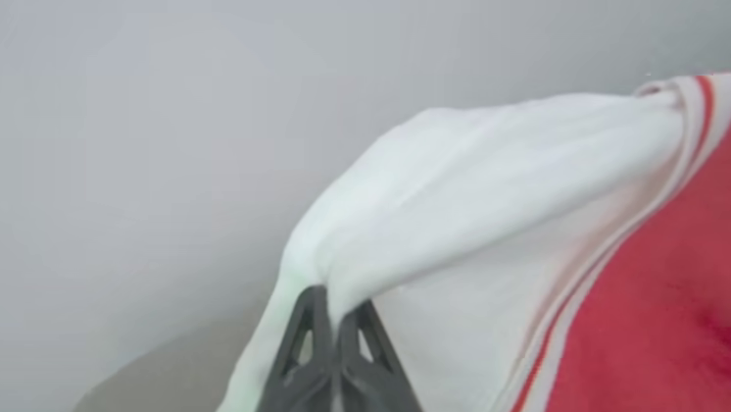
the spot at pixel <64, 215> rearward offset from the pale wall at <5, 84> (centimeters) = 10.1
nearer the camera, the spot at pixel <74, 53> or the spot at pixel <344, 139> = spot at pixel <74, 53>
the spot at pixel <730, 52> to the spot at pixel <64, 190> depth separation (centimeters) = 12.9
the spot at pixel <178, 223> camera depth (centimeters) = 51.4
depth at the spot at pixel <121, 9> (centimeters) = 35.6
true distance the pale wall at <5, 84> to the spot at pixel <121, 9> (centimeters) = 11.6
